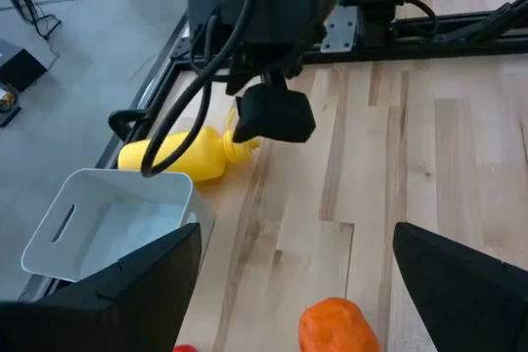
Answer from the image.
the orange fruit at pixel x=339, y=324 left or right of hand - Right
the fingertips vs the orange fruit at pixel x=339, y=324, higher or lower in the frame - Higher
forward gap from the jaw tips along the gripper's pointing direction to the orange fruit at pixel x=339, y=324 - 11.0 cm
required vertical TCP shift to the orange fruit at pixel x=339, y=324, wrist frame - 14.8 cm down
